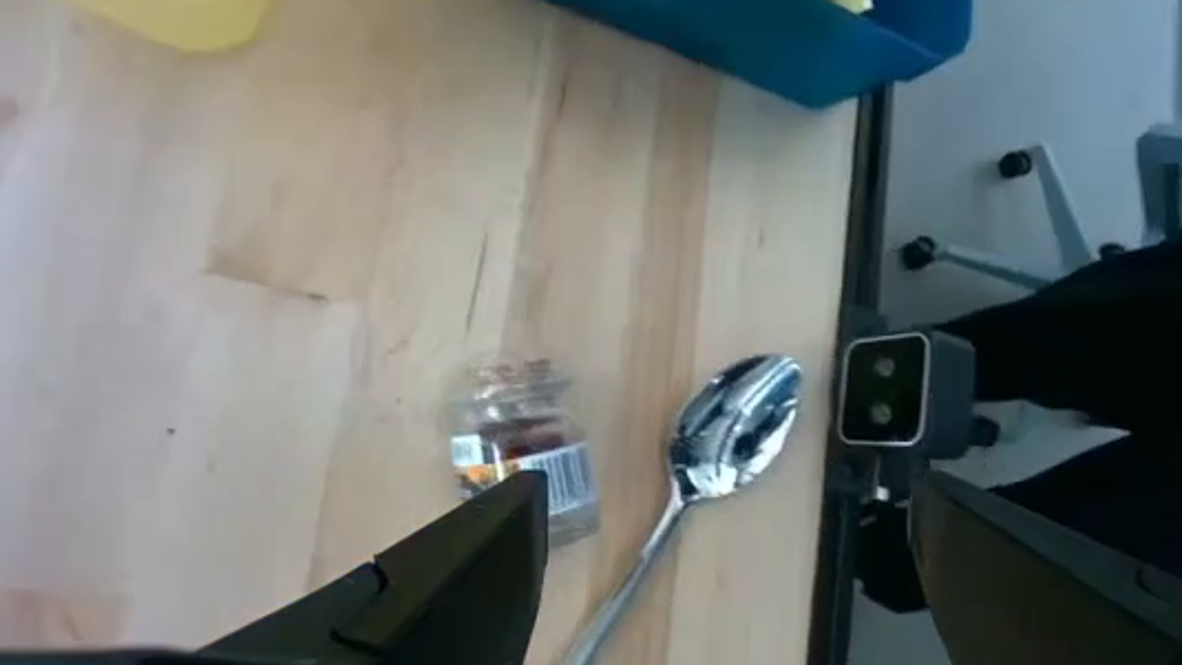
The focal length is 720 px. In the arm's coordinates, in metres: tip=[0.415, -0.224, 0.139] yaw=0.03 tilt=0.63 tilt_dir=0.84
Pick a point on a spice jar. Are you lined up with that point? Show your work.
Spice jar: at (524, 438)
Spot straight below the gripper: (504, 468)
Gap right in the image ≈ -0.003 m
Gap up in the image ≈ 0.009 m
Image right, in the arm's axes = (cos(yaw), sin(yaw)) = (cos(0.03), sin(0.03)) = (1.000, 0.030)
Image up, in the arm's axes = (-sin(yaw), cos(yaw)) = (-0.030, 1.000)
Move = gap right × image right + gap up × image up = -0.003 × (1.000, 0.030) + 0.009 × (-0.030, 1.000) = (-0.003, 0.009) m
Goal = tip + move = (0.415, -0.224) + (-0.003, 0.009) = (0.412, -0.215) m
Distance to move = √((-0.003)² + 0.009²) = 0.009 m
Lined up (within 0.02 m)? 0.009 < 0.02, so yes
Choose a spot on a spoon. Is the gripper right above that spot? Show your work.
Spoon: at (710, 460)
Spot straight below the gripper: (504, 468)
Gap right in the image ≈ 0.072 m
Gap up in the image ≈ 0.001 m
Image right, in the arm's axes = (cos(yaw), sin(yaw)) = (cos(0.03), sin(0.03)) = (1.000, 0.030)
Image up, in the arm's axes = (-sin(yaw), cos(yaw)) = (-0.030, 1.000)
Move = gap right × image right + gap up × image up = 0.072 × (1.000, 0.030) + 0.001 × (-0.030, 1.000) = (0.072, 0.003) m
Goal = tip + move = (0.415, -0.224) + (0.072, 0.003) = (0.487, -0.221) m
Distance to move = √(0.072² + 0.003²) = 0.072 m
Lined up (within 0.02 m)? 0.072 ≥ 0.02, so no
